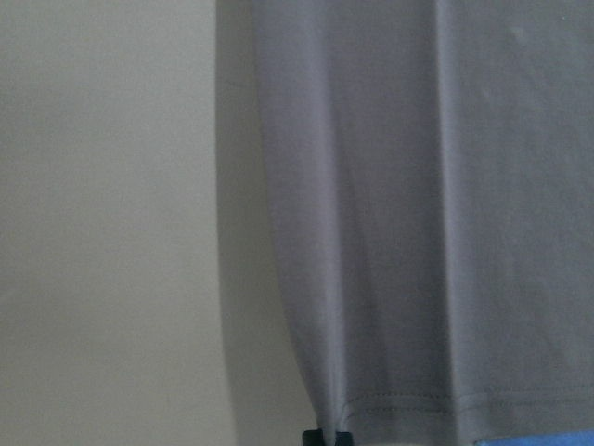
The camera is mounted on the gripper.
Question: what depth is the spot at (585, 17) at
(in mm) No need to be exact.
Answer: 236 millimetres

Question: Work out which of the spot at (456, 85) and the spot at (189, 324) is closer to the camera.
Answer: the spot at (189, 324)

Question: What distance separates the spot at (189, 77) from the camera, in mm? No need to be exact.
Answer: 191 millimetres

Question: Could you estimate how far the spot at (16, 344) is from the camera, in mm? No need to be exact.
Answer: 168 millimetres

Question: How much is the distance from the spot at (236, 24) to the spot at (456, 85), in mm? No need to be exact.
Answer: 113 millimetres

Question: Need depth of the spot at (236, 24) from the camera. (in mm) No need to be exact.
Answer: 198 millimetres

